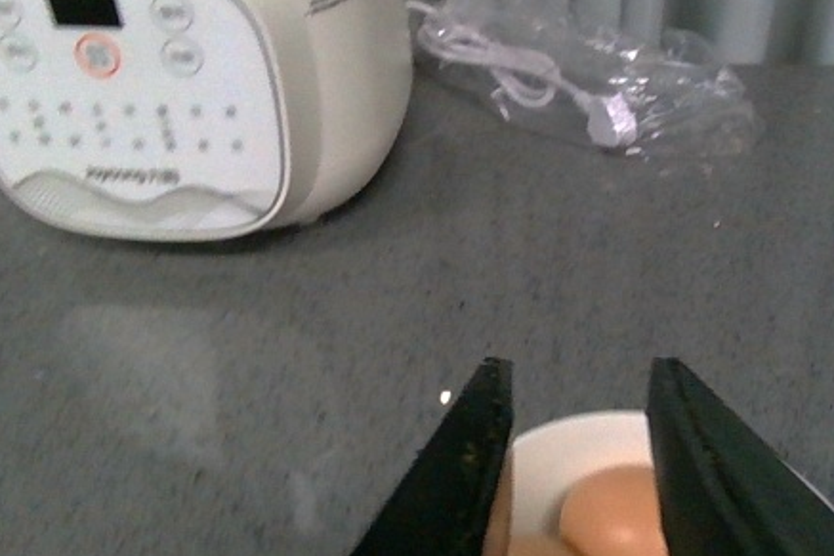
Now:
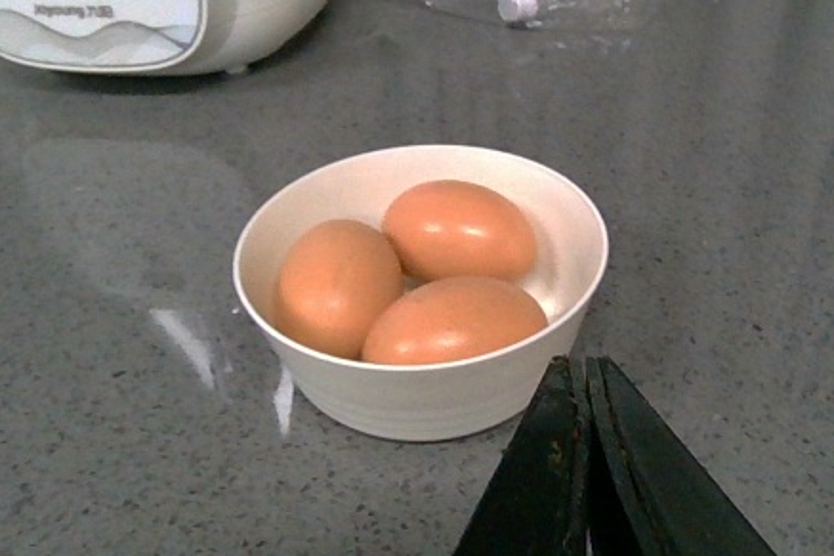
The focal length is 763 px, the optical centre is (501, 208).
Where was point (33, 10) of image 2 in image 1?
[84, 174]
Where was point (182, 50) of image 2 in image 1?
[258, 217]
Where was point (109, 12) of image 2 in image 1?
[175, 177]
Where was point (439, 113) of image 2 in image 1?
[555, 286]
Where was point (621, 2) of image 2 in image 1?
[727, 126]
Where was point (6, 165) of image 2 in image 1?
[57, 369]
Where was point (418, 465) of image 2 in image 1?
out of view
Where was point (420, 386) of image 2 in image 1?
out of view
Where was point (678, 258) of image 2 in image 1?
out of view
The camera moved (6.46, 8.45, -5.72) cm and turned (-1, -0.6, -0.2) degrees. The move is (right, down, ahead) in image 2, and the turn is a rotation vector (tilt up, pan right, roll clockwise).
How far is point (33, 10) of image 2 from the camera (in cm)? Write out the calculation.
Same point in image 1: (84, 174)
Lens distortion: small
With the camera's turn undone = (84, 174) rotated by (1, 0.6, 0.2) degrees = (94, 159)
Parallax in y = 159 - 10 = 149 px
Pixels from centre = 159 - 208 = -49 px
Depth = (focal length * move down - pixels from centre * move ahead) / parallax = (763 * 8.45 - (-49) * (-5.72)) / 149 = (6447.35 - 280.28) / 149 = 6167.07 / 149 = 41.4 cm
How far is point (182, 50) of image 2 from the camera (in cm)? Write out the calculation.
Same point in image 1: (258, 217)
Lens distortion: small
With the camera's turn undone = (258, 217) rotated by (1, 0.6, 0.2) degrees = (267, 203)
Parallax in y = 203 - 50 = 153 px
Pixels from centre = 203 - 208 = -5 px
Depth = (focal length * move down - pixels from centre * move ahead) / parallax = (763 * 8.45 - (-5) * (-5.72)) / 153 = (6447.35 - 28.6) / 153 = 6418.75 / 153 = 42.0 cm
